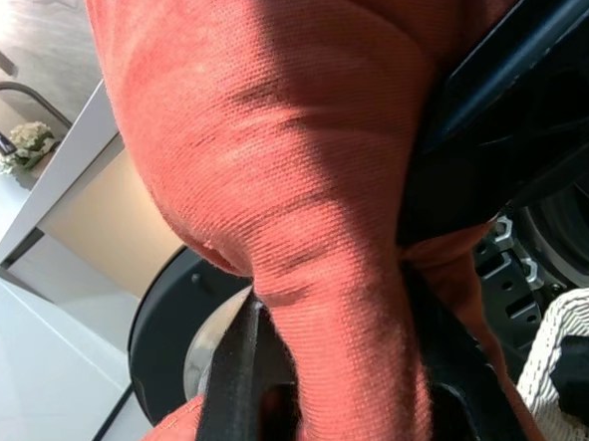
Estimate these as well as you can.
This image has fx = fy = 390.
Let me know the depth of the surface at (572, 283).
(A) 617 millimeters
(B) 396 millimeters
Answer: (B)
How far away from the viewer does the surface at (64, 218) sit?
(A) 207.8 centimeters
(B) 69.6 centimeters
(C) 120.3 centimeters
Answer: (B)
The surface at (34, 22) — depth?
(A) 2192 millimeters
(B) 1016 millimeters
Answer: (B)
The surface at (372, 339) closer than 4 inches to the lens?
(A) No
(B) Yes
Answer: (B)
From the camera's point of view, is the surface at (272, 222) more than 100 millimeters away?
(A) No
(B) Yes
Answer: (A)
